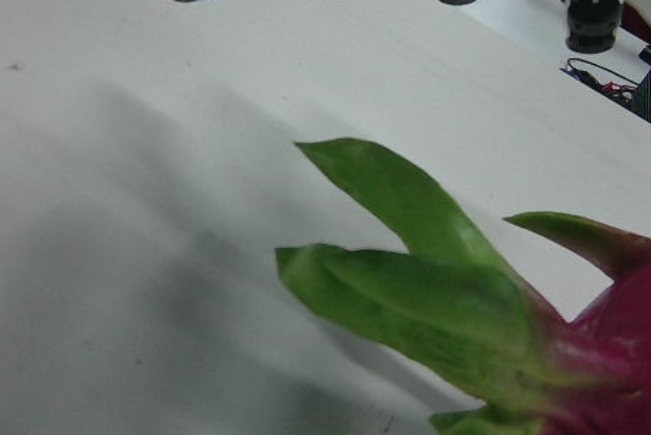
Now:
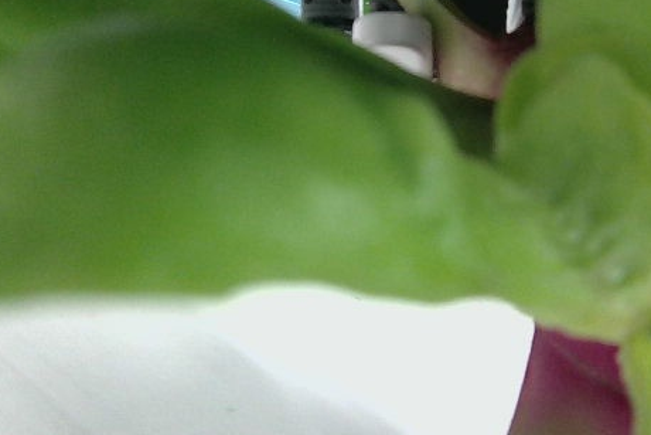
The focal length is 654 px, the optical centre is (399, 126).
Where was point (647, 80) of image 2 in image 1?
out of view
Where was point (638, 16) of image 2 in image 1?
out of view
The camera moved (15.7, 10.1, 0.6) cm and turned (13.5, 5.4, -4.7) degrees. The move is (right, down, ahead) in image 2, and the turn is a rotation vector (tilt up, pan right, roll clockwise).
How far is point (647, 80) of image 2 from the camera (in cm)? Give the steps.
Match in image 1: out of view, so can't triangulate
Depth by eye ≈ 8.4 cm
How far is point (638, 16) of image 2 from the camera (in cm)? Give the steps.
Match in image 1: out of view, so can't triangulate
Depth by eye ≈ 8.3 cm
